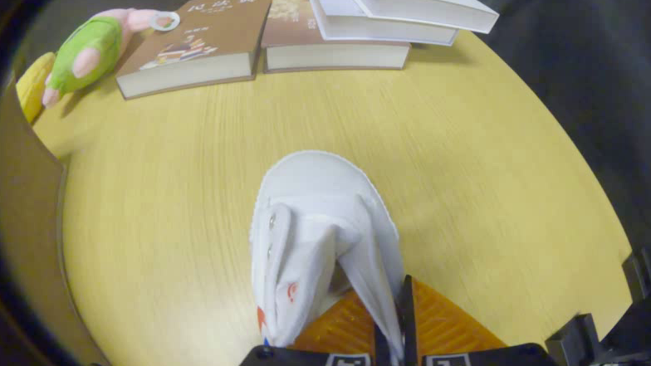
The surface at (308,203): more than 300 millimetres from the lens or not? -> no
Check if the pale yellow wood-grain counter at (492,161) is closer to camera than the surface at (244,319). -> no
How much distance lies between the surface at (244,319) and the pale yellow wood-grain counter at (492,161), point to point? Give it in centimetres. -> Going straight from the surface at (244,319) to the pale yellow wood-grain counter at (492,161) covers 27.3 centimetres.
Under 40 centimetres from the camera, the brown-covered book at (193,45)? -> yes
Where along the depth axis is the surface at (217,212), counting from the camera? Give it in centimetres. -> Measured from the camera, the surface at (217,212) is 19.9 centimetres away.
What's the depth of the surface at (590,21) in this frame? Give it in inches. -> The surface at (590,21) appears at a camera distance of 13.8 inches.
